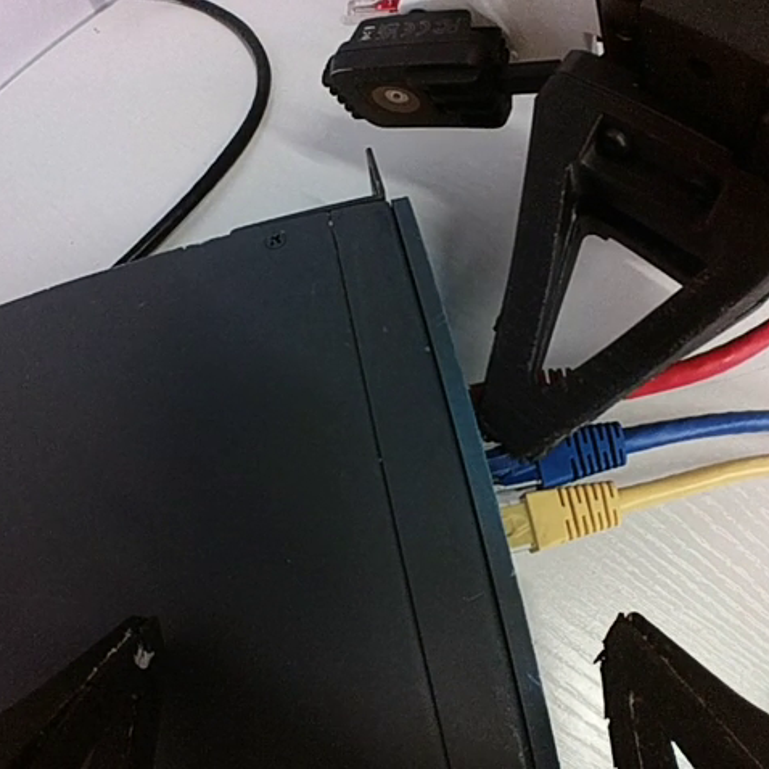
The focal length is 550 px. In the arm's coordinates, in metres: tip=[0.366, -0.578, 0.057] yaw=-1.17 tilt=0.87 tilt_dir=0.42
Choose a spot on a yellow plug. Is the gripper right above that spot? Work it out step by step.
Yellow plug: at (549, 518)
Going straight down, the gripper lands at: (383, 657)
Offset right in the image: about 0.036 m
Offset up in the image: about 0.028 m
Image right, in the arm's axes = (cos(yaw), sin(yaw)) = (cos(-1.17), sin(-1.17)) = (0.390, -0.921)
Image up, in the arm's axes = (-sin(yaw), cos(yaw)) = (0.921, 0.390)
Move = offset right * image right + offset up * image up = 0.036 * (0.390, -0.921) + 0.028 * (0.921, 0.390) = (0.040, -0.022) m
Goal = tip + move = (0.366, -0.578) + (0.040, -0.022) = (0.406, -0.600) m
Distance to move = sqrt(0.040^2 + (-0.022)^2) = 0.046 m
Lined up (within 0.02 m)? 0.046 >= 0.02, so no
